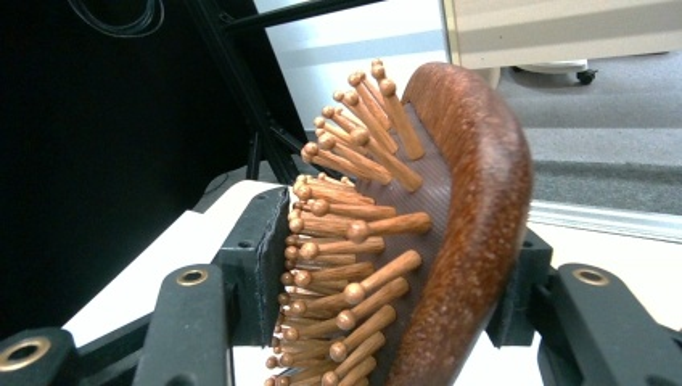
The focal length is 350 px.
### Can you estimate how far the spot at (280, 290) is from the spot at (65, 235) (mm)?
1322 millimetres.

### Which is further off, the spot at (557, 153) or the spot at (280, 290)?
The spot at (557, 153).

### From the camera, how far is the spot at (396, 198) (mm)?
87 millimetres.

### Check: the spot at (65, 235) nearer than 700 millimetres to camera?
No.

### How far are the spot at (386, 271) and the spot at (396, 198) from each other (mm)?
18 millimetres.

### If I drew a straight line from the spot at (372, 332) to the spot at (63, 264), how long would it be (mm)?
1362 millimetres.

